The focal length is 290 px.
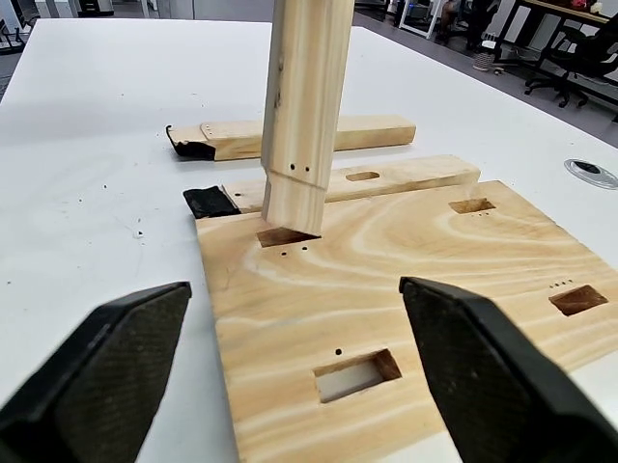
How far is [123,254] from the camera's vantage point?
0.584ft

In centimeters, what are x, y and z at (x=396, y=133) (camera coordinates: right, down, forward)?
(9.6, -12.9, 30.4)

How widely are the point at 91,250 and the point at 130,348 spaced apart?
0.475ft

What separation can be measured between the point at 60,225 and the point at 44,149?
106 millimetres

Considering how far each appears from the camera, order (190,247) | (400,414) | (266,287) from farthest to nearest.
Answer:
(190,247) → (266,287) → (400,414)

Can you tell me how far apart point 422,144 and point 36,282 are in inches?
14.00

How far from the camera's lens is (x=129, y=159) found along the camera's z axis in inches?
9.61

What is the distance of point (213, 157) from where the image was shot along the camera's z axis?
0.253 meters

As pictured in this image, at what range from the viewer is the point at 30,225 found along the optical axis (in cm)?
18.8

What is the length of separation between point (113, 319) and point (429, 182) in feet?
0.775

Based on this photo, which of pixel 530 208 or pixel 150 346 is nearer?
pixel 150 346

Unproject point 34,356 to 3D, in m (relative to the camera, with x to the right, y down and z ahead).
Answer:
(-0.124, 0.045, 0.133)

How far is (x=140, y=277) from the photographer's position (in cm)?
16.8

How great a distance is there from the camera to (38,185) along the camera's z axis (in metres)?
0.214

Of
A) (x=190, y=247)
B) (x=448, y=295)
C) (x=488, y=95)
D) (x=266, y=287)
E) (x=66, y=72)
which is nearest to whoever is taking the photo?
(x=448, y=295)

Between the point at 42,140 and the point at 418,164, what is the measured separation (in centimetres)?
32.7

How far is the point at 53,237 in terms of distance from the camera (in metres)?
0.182

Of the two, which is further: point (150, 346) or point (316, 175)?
point (316, 175)

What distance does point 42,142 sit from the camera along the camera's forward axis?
25.2 cm

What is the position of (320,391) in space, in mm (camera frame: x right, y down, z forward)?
(7, 55, 120)

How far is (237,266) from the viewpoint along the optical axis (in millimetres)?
151

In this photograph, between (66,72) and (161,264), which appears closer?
(161,264)

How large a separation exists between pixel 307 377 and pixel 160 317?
2.43 inches
